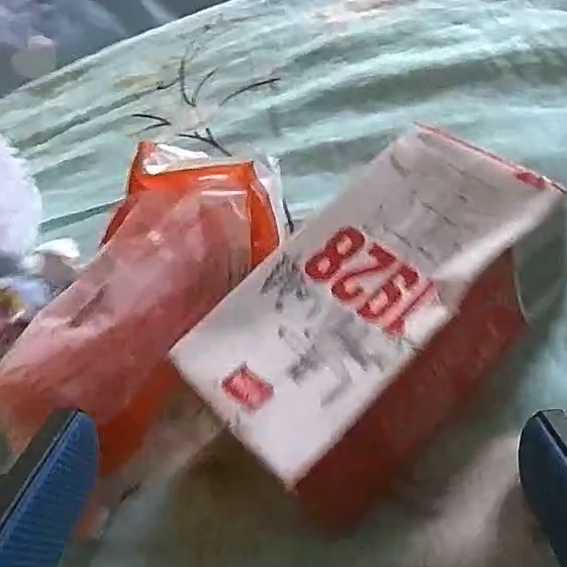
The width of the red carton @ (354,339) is 53 mm.
